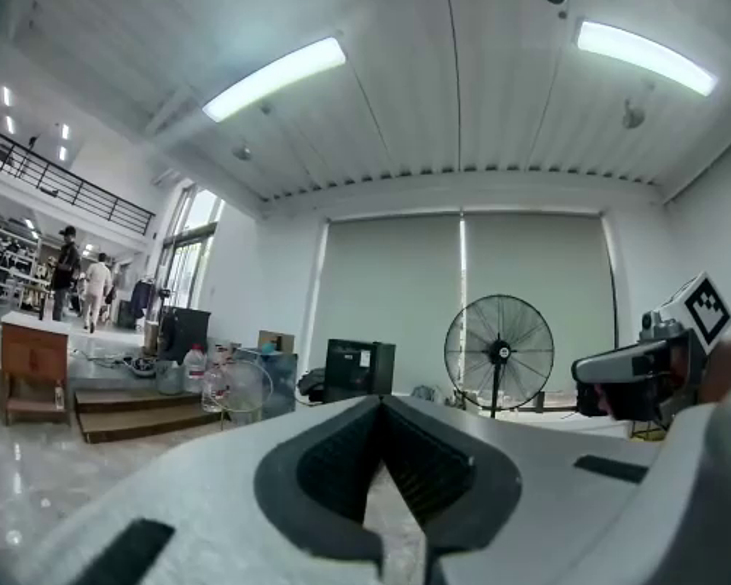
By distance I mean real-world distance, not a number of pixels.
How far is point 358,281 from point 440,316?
1.062 m

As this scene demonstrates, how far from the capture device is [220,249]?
359.1 cm

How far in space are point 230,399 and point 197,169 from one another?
2.729 metres

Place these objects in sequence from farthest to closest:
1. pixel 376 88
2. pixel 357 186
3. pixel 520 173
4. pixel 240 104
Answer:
pixel 357 186 → pixel 520 173 → pixel 376 88 → pixel 240 104

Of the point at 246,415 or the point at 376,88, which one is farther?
the point at 246,415

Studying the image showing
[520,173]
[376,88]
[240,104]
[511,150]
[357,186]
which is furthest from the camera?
[357,186]

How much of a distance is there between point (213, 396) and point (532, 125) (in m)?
4.124

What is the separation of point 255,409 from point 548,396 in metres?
2.976

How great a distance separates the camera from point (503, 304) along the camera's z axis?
4.575 feet

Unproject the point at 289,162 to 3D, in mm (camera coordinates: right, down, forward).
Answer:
(-925, -1550, 2321)

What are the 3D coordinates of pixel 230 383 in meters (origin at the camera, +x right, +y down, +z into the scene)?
(-1.470, 0.996, 2.108)

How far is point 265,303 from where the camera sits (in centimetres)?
289.8

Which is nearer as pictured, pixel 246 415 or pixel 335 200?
pixel 246 415

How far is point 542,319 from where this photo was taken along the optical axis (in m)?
1.305

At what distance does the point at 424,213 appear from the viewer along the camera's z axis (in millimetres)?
2572

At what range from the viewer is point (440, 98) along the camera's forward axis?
4.414ft

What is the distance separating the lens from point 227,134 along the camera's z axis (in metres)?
1.832

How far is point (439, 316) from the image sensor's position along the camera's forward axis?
229.3 cm

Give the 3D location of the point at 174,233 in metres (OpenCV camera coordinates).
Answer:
(-5.696, -1.705, 5.244)

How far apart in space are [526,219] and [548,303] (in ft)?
3.330

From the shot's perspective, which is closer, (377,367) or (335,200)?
(377,367)

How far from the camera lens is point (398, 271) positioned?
8.393ft

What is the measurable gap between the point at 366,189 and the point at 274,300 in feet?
6.176
